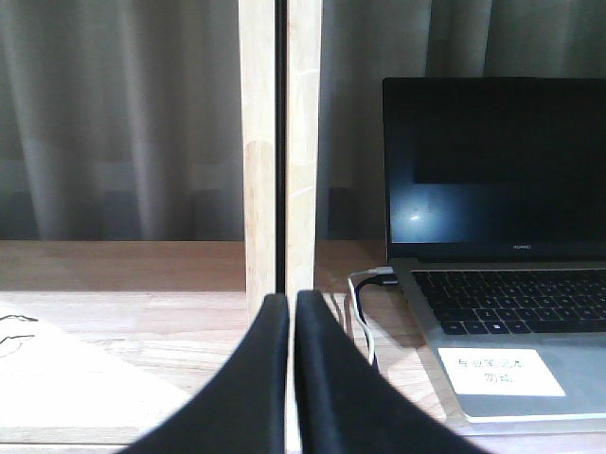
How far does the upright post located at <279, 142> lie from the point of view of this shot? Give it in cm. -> 26.4
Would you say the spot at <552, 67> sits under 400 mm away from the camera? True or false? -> False
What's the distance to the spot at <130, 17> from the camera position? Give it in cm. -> 57.3
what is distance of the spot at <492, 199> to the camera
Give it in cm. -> 53.1
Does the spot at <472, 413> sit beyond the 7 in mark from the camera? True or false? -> True
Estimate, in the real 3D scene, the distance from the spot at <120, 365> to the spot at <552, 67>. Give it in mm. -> 617
